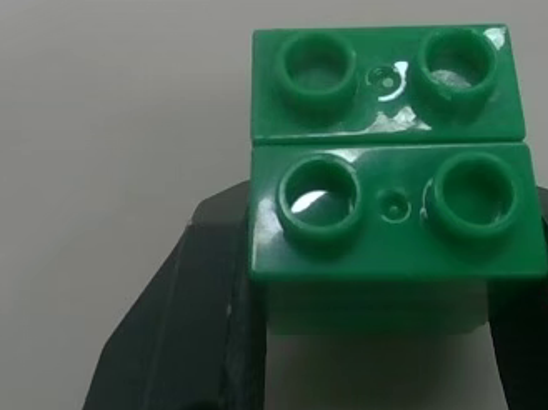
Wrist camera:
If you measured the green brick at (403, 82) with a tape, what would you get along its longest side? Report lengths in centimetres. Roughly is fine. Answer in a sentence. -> Measured along its longest side, the green brick at (403, 82) is about 3 cm.
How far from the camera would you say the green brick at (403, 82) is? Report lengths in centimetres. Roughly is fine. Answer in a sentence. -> Looking through the camera, the green brick at (403, 82) is about 8 cm away.
